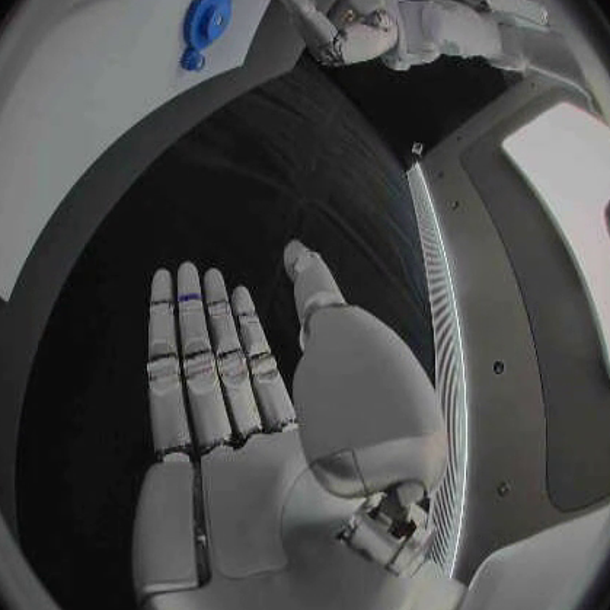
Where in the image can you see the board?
(88,112)

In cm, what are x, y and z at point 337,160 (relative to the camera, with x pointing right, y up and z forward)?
(24.1, 86.1, 130.8)

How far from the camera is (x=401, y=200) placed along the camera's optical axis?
1939 millimetres

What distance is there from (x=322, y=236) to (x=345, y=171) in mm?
691

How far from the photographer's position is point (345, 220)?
112.2 centimetres

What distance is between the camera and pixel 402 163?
2593mm

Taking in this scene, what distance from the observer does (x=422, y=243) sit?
1947 mm

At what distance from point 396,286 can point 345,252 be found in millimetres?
492

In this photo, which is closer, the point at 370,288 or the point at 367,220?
the point at 370,288

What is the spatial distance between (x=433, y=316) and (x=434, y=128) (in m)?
2.202

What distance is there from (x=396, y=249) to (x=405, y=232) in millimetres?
399

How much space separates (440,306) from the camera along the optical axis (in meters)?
1.505

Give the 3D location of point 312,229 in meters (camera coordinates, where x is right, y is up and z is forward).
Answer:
(0.036, 0.295, 0.927)

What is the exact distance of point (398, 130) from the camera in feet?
7.391

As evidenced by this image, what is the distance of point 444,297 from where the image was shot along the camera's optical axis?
149.4cm

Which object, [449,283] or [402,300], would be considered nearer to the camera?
[402,300]

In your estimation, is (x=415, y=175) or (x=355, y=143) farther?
(x=415, y=175)

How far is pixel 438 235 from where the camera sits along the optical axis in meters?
1.765
